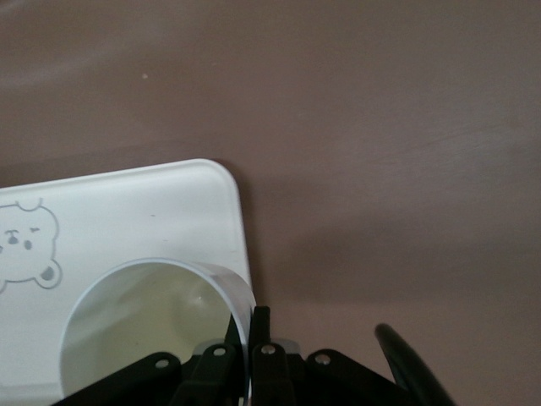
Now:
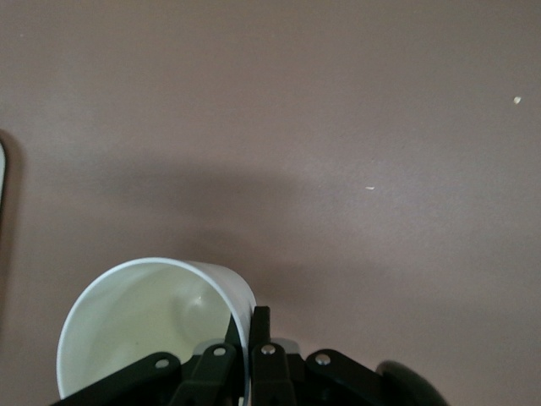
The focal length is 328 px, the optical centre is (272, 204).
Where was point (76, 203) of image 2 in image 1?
[315, 205]
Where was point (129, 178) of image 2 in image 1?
[363, 166]
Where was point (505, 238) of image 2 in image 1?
out of view
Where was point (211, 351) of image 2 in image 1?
on the gripper
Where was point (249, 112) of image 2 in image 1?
[470, 64]
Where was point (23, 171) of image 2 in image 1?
[253, 191]
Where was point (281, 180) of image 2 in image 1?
[522, 120]
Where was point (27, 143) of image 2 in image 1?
[249, 163]
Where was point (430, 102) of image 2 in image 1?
out of view
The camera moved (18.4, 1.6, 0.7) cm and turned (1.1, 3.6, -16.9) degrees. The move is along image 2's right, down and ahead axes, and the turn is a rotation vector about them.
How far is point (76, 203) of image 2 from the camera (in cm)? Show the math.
Match in image 1: (315, 205)
Lens distortion: small
Without the rotation = (315, 205) rotated by (-1.1, -3.6, 16.9) degrees = (291, 221)
Parallax in x = 291 - 76 = 215 px
Pixels from centre = 291 - 272 = 19 px
Depth = (focal length * move right - pixels from centre * move ahead) / parallax = (328 * 18.4 - 19 * 0.7) / 215 = (6035.2 - 13.3) / 215 = 6021.9 / 215 = 28.0 cm
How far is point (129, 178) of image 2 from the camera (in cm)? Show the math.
Match in image 1: (363, 166)
Lens distortion: small
Without the rotation = (363, 166) rotated by (-1.1, -3.6, 16.9) degrees = (347, 197)
Parallax in x = 347 - 129 = 218 px
Pixels from centre = 347 - 272 = 75 px
Depth = (focal length * move right - pixels from centre * move ahead) / parallax = (328 * 18.4 - 75 * 0.7) / 218 = (6035.2 - 52.5) / 218 = 5982.7 / 218 = 27.4 cm
